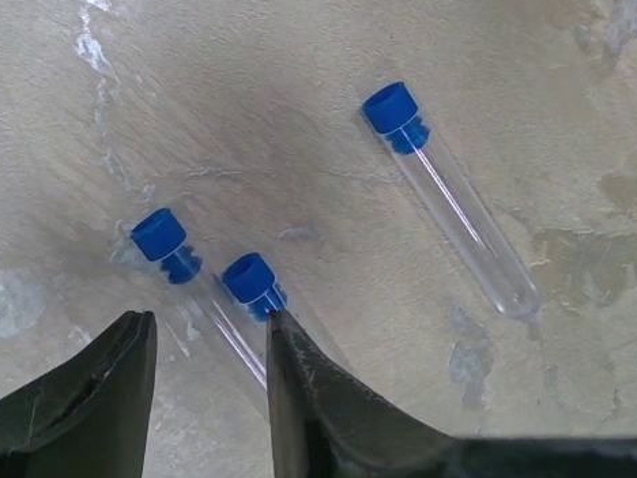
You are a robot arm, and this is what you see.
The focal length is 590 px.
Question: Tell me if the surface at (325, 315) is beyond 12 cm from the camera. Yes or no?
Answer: yes

